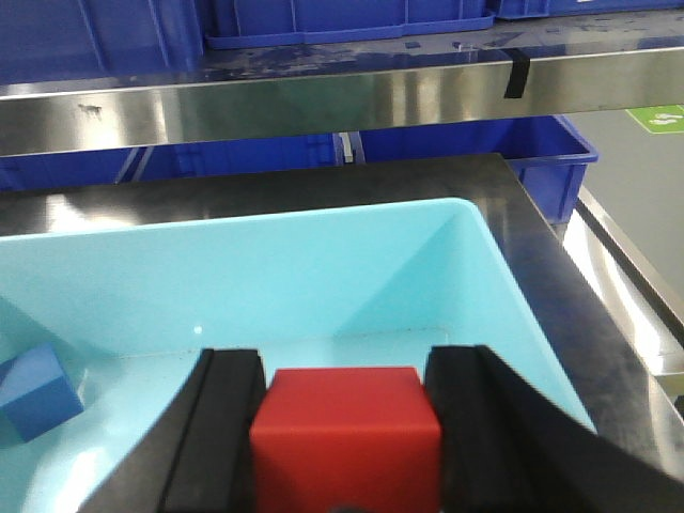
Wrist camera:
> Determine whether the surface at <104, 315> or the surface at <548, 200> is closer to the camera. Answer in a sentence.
The closer one is the surface at <104, 315>.
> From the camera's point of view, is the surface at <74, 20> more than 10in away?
yep
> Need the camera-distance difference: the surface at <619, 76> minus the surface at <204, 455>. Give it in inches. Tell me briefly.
by 17.8in
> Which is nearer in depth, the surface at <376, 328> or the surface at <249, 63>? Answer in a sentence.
The surface at <376, 328> is closest.
